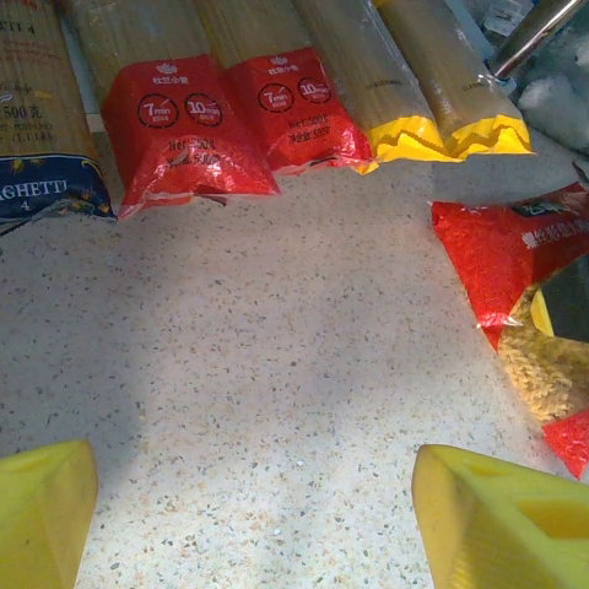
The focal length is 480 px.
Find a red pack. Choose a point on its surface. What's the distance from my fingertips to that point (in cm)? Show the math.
Where the fingertips would meet: at (253, 469), depth ≈ 9.3 cm
Red pack: at (179, 140), depth ≈ 23.1 cm
Ahead = object depth - fingertip depth = 23.1 - 9.3 = 13.8 cm
Right of the fingertips ≈ -3.4 cm
Down from the fingertips ≈ -10.9 cm
Total distance = √(ahead² + right² + down²) = √(13.8² + (-3.4)² + (-10.9)²) = 17.9 cm
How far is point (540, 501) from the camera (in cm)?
6.8
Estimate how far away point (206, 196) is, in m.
0.247
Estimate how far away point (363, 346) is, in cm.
34.1
